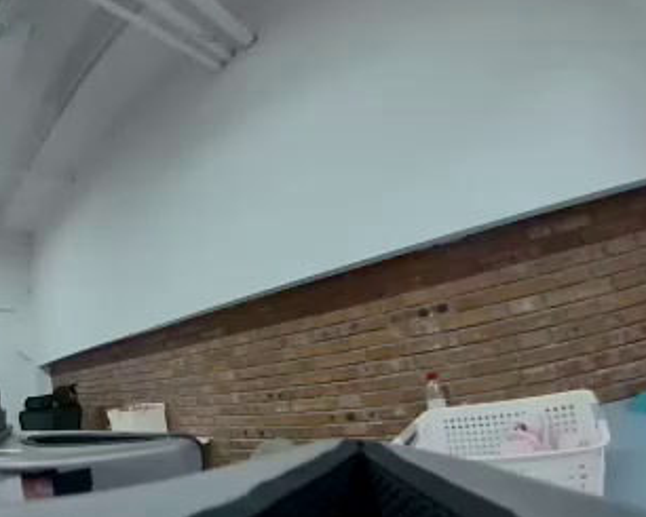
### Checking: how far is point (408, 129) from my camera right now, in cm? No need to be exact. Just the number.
109

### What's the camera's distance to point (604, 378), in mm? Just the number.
758

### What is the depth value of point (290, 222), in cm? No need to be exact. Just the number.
129

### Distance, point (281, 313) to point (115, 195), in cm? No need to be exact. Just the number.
172

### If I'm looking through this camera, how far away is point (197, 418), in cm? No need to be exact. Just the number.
163

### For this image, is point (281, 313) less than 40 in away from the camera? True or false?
False

